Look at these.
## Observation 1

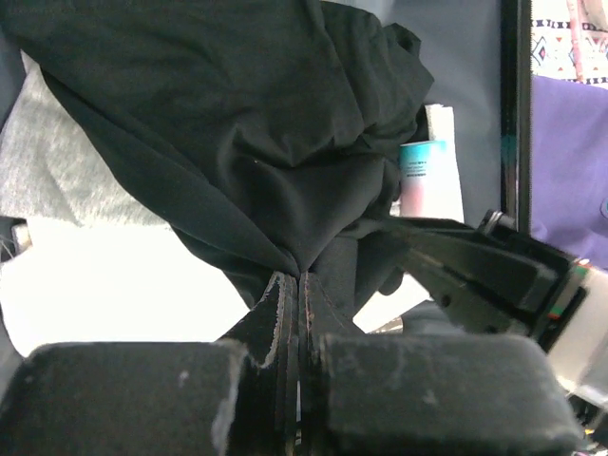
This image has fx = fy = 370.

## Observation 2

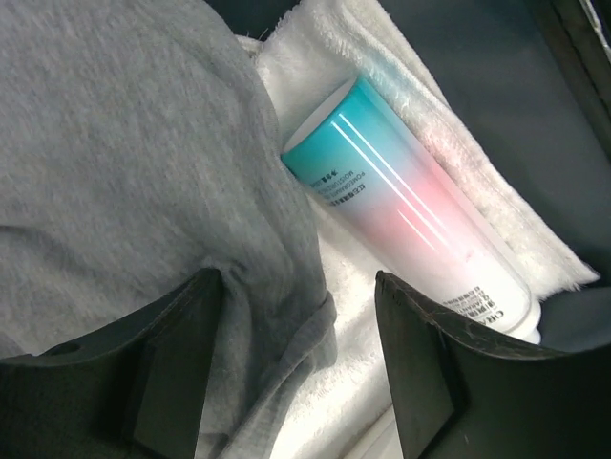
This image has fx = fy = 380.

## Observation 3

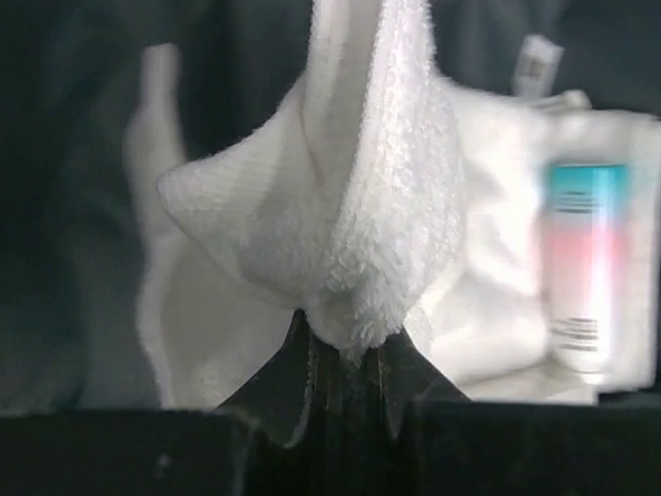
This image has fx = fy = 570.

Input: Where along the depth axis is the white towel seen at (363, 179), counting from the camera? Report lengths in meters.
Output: 0.11
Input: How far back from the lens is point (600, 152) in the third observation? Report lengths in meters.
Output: 0.35
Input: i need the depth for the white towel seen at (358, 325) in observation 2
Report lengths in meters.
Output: 0.18
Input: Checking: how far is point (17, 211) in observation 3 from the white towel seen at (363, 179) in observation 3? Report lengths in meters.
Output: 0.24
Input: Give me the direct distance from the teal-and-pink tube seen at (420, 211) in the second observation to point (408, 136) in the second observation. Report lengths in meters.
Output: 0.03
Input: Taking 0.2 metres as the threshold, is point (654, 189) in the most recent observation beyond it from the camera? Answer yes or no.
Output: yes
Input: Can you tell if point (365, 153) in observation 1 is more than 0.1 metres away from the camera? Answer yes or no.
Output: yes
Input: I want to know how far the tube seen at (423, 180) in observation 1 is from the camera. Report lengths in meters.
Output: 0.33
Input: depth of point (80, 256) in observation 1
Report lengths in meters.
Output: 0.24
